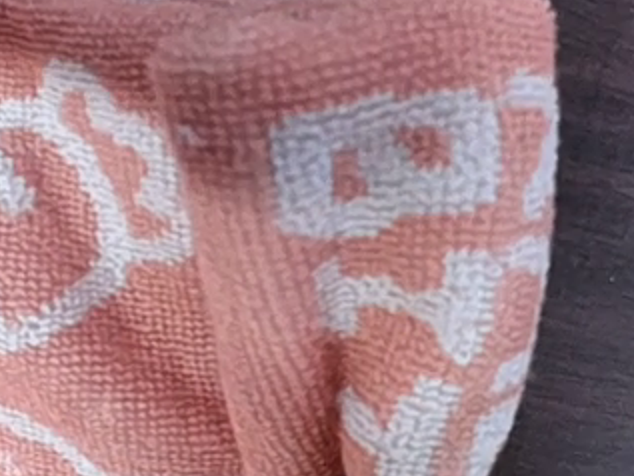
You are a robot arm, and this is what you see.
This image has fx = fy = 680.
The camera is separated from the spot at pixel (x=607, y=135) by 10 cm.
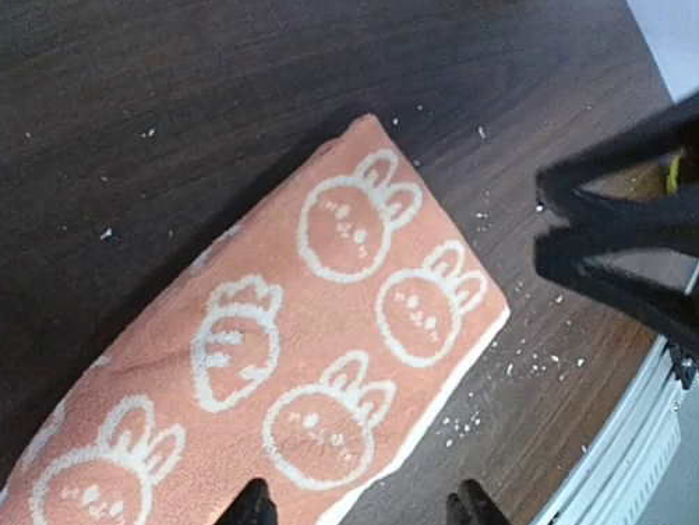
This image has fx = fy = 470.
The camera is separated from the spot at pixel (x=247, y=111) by 21 cm.
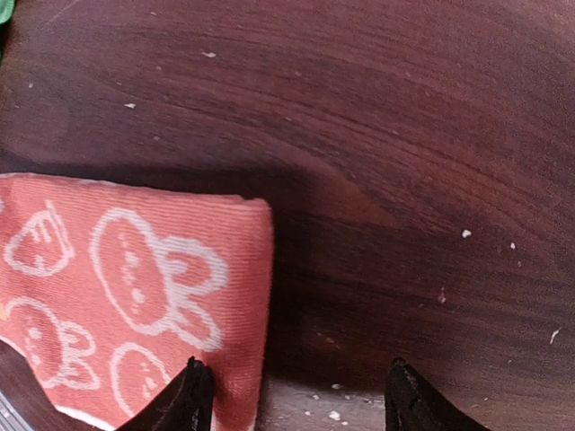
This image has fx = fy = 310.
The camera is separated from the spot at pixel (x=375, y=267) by 11 cm.
